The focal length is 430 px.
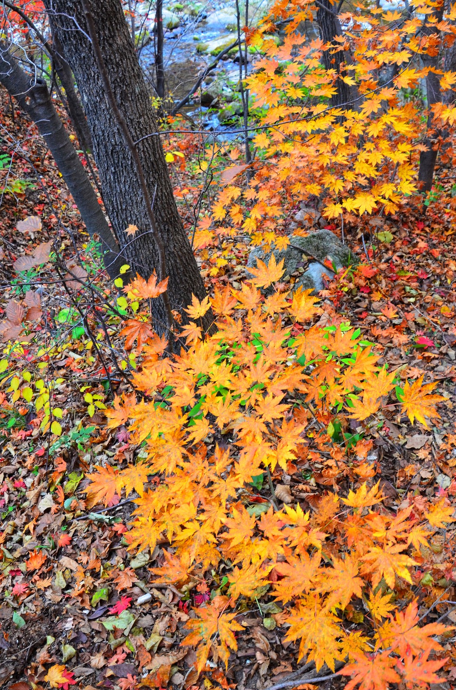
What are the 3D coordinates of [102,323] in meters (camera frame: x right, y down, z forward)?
(-0.94, -0.16, 3.25)

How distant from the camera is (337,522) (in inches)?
91.5

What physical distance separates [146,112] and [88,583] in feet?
10.5

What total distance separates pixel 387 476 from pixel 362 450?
0.47 metres

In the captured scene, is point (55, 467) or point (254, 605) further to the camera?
point (55, 467)

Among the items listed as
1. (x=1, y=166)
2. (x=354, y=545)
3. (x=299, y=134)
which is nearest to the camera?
(x=354, y=545)

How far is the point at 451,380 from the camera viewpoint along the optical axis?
3.63 m

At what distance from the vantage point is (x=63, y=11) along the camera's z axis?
9.14 feet

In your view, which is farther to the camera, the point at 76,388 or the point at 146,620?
the point at 76,388

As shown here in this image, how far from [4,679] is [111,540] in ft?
2.92

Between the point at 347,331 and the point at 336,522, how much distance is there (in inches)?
60.9

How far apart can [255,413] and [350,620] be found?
1259 millimetres

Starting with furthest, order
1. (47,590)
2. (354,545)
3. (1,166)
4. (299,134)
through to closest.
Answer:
(1,166) → (299,134) → (47,590) → (354,545)

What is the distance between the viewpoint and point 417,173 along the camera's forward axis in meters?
5.63

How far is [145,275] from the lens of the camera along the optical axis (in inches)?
139

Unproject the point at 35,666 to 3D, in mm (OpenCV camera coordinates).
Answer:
(-1106, 1844, 2536)

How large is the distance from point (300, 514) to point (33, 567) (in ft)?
6.66

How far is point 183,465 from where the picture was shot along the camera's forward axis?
7.38ft

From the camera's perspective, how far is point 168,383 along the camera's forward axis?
7.76 feet

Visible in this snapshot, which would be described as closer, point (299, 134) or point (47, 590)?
point (47, 590)

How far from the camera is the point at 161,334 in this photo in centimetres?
369

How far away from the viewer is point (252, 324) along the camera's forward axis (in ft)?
7.89

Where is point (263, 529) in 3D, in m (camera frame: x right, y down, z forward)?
(0.18, 0.92, 2.16)
